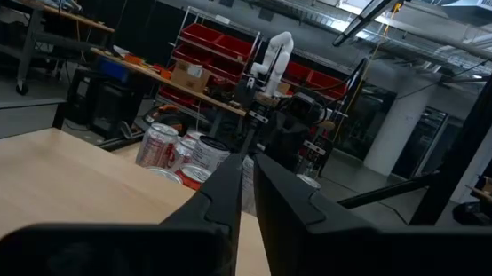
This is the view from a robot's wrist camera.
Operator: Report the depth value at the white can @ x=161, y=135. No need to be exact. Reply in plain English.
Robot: About 21 inches.
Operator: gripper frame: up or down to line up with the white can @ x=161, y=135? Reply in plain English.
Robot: Move down.
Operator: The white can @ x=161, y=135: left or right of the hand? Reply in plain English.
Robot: Looks like left.
